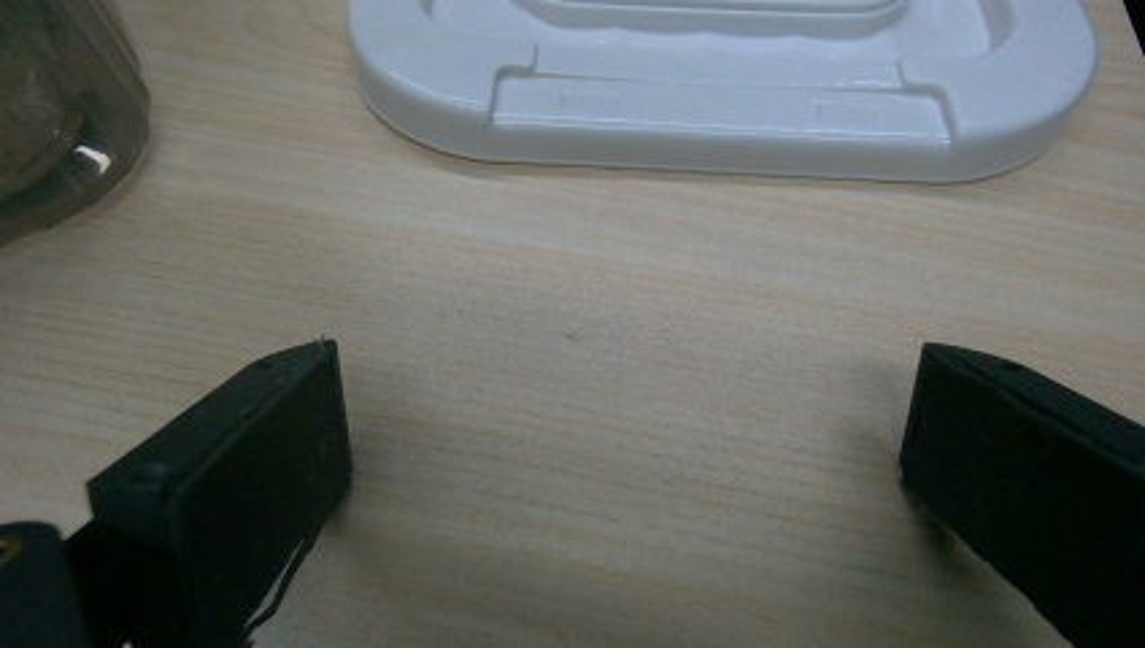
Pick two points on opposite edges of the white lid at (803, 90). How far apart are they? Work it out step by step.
Real size ≈ 15.2 cm
Edge pixels: (363, 90), (1084, 90)
Size in the image = 1084 - 363 = 721 px
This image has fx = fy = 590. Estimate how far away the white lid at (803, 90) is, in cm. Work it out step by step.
Distance = focal length × real size / size in the image = 590 × 15.2 / 721 = 12.4 cm
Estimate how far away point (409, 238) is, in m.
0.119
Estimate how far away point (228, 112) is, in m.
0.135
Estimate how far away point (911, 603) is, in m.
0.088
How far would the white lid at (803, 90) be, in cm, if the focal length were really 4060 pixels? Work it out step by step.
Distance = focal length × real size / size in the image = 4060 × 15.2 / 721 = 85.6 cm
